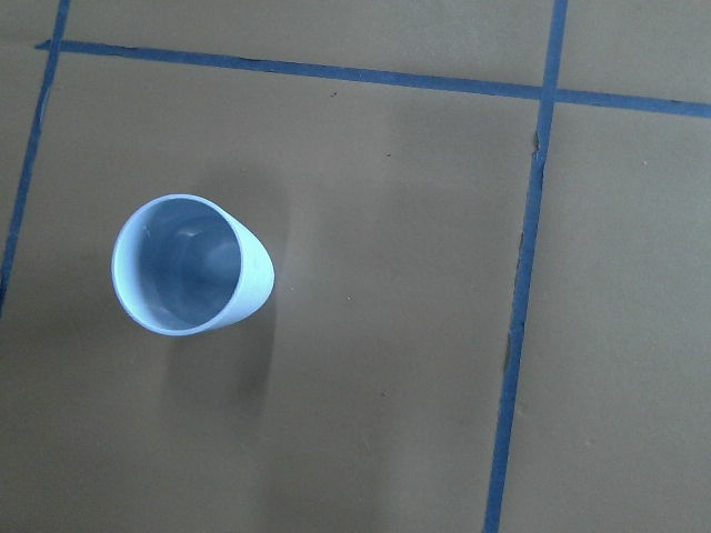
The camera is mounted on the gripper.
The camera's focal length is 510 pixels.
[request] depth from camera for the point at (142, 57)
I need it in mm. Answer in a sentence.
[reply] The distance from the camera to the point at (142, 57) is 419 mm.
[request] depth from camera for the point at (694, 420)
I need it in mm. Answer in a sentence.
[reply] The distance from the camera to the point at (694, 420) is 347 mm.
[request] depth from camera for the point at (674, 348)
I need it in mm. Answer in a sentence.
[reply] The distance from the camera to the point at (674, 348) is 353 mm.
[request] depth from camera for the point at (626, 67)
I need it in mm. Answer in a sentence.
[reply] The distance from the camera to the point at (626, 67) is 376 mm.
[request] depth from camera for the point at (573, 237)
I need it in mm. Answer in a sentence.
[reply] The distance from the camera to the point at (573, 237) is 368 mm.
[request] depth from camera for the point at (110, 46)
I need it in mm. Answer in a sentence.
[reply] The distance from the camera to the point at (110, 46) is 424 mm.
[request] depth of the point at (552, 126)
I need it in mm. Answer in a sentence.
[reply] In camera coordinates, the point at (552, 126) has a depth of 377 mm.
